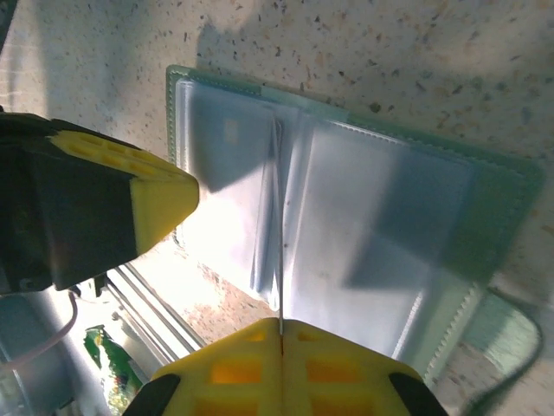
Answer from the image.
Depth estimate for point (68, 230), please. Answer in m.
0.127
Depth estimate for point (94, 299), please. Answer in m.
0.370
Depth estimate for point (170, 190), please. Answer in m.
0.145
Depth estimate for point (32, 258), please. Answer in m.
0.134
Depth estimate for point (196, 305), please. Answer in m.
0.231
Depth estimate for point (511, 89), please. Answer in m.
0.088
